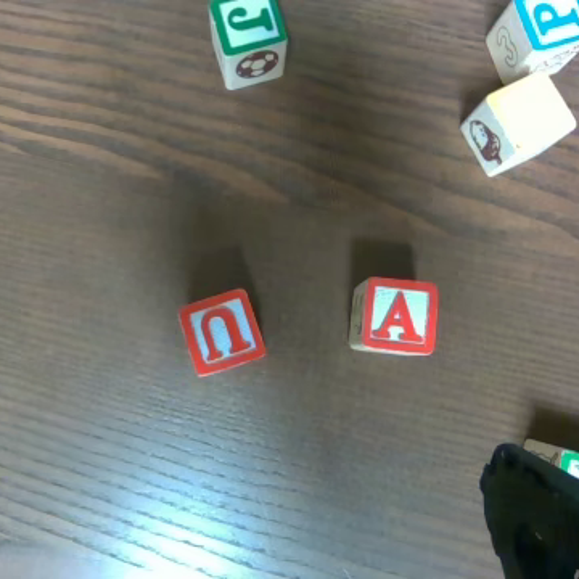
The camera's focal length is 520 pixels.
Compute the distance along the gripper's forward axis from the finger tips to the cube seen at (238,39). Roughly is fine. 0.19 m.
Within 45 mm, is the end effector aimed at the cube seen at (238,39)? No.
